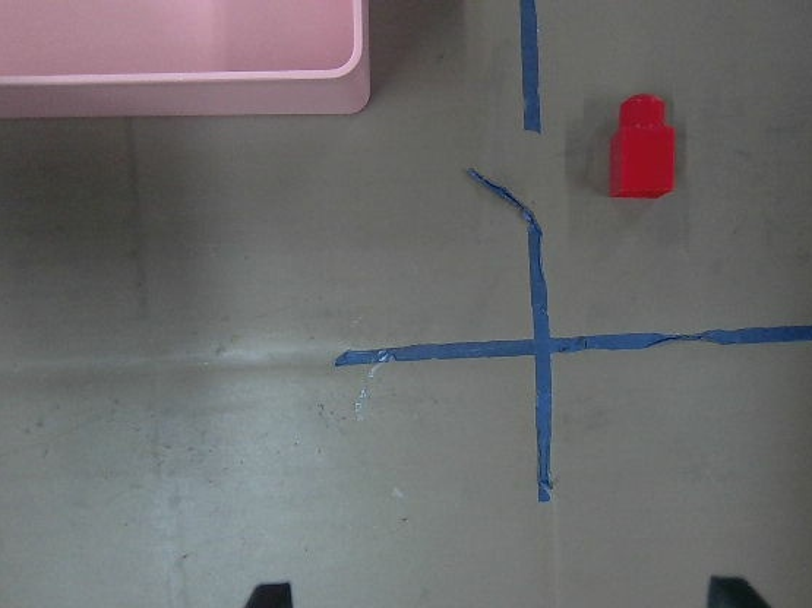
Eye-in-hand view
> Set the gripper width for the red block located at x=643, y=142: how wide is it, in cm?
3.5 cm
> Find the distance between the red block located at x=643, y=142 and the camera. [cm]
39.3 cm
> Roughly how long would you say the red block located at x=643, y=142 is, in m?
0.059 m
